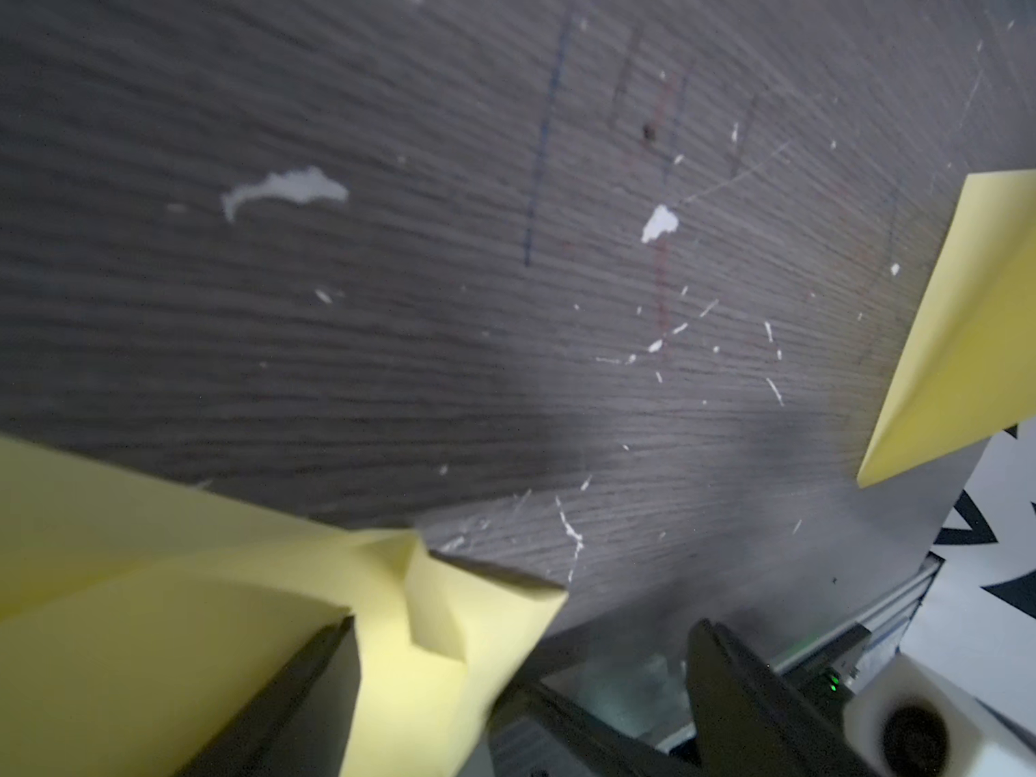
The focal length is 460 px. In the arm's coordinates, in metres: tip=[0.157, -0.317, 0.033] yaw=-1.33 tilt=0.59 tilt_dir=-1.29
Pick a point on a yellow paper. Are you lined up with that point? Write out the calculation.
Yellow paper: pixel (987, 320)
Spot straight below the gripper: (470, 601)
Gap right in the image ≈ 0.298 m
Gap up in the image ≈ 0.017 m
Image right, in the arm's axes = (cos(yaw), sin(yaw)) = (cos(-1.33), sin(-1.33)) = (0.238, -0.971)
Image up, in the arm's axes = (-sin(yaw), cos(yaw)) = (0.971, 0.238)
Move = gap right * image right + gap up * image up = 0.298 * (0.238, -0.971) + 0.017 * (0.971, 0.238) = (0.087, -0.285) m
New position = tip + move = (0.157, -0.317) + (0.087, -0.285) = (0.244, -0.602) m
Length of the move = sqrt(0.087^2 + (-0.285)^2) = 0.298 m
Lined up (within 0.02 m)? 0.298 >= 0.02, so no
